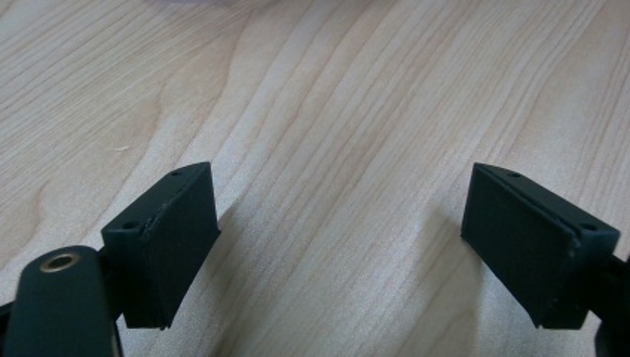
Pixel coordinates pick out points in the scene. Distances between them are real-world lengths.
how far between point [274, 217] and point [39, 70]
12 centimetres
how far is it point [409, 104] to point [278, 222]
7 centimetres
Give me the range from the camera to point [274, 217].
10 centimetres
Let me know the depth of point [447, 46].
14 centimetres
depth check: point [278, 222] vs point [144, 222], which is farther
point [278, 222]
